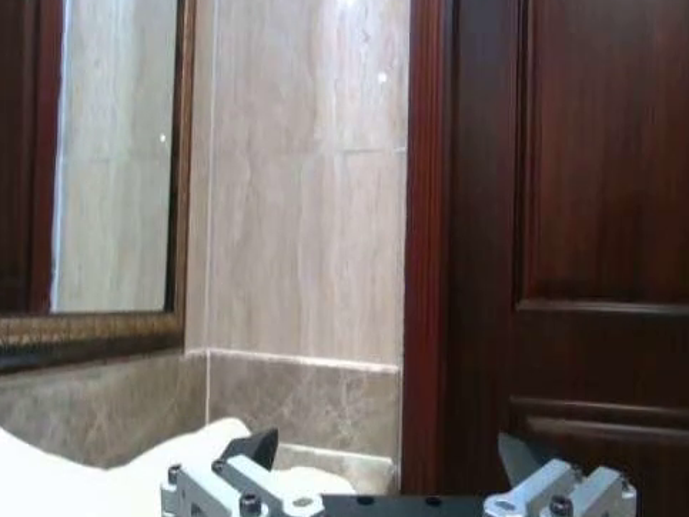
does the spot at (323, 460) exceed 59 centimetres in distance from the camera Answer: Yes.
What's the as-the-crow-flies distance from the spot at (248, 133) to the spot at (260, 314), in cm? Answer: Around 25.8 centimetres.
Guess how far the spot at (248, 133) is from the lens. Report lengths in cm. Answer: Close to 89.8 centimetres.
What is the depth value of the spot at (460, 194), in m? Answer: Close to 0.876 metres.
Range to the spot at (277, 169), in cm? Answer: Approximately 88.1 centimetres.
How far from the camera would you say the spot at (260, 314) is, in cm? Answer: It's 87.2 centimetres away.
